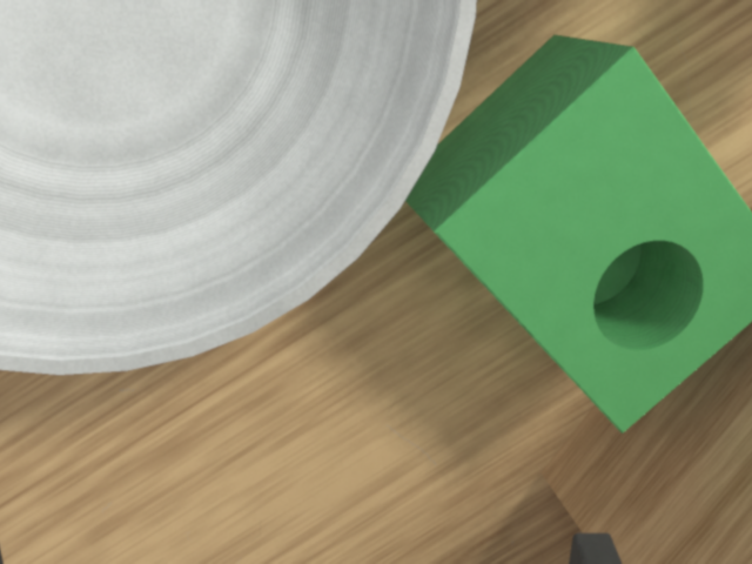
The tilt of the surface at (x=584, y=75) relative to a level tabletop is 90 degrees.
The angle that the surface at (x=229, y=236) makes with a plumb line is 41 degrees.
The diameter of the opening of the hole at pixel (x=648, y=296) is 2.6 centimetres.
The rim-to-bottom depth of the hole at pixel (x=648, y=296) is 2.8 centimetres.
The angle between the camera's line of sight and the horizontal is 67 degrees.
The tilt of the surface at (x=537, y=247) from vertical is 90 degrees.
